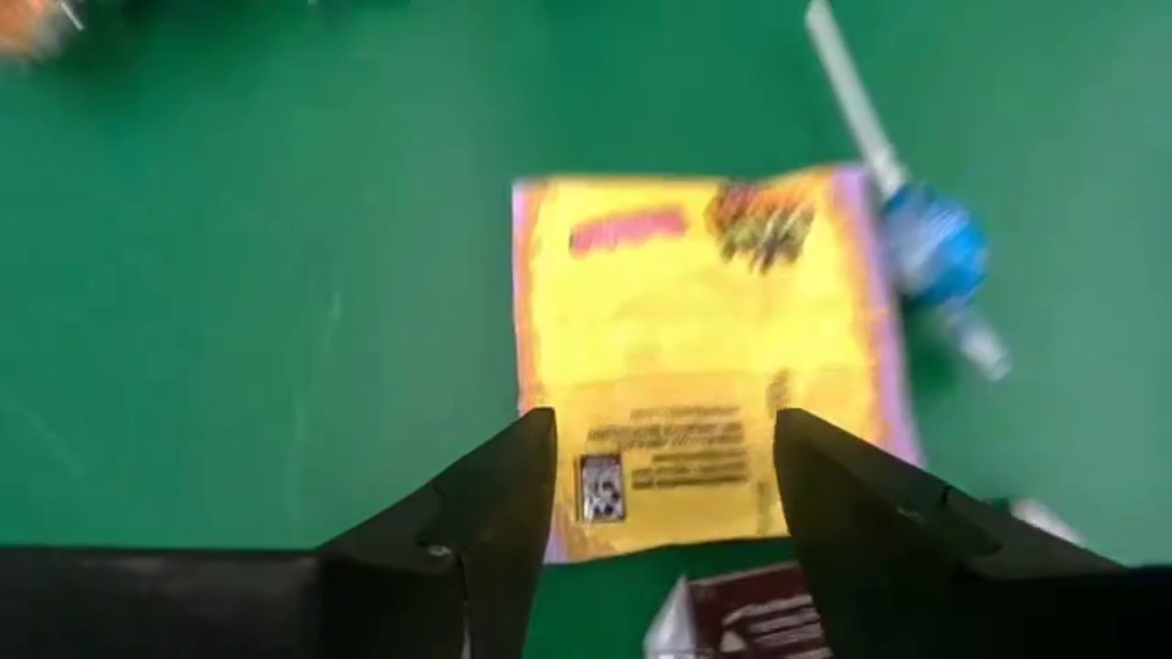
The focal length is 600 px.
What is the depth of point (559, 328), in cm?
12.3
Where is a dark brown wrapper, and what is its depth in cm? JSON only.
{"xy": [760, 615], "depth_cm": 11.0}
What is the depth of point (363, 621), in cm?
4.1
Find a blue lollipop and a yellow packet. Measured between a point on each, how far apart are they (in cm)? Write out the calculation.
Blue lollipop: at (934, 248), depth ≈ 12.2 cm
Yellow packet: at (705, 356), depth ≈ 12.2 cm
Gap in the image plane ≈ 5.3 cm
Depth gap = 12.2 − 12.2 = 0.0 cm
Total distance = √(gap in the image plane² + depth gap²) = √(5.3² + 0.0²) = 5.3 cm
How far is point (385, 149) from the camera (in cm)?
14.2
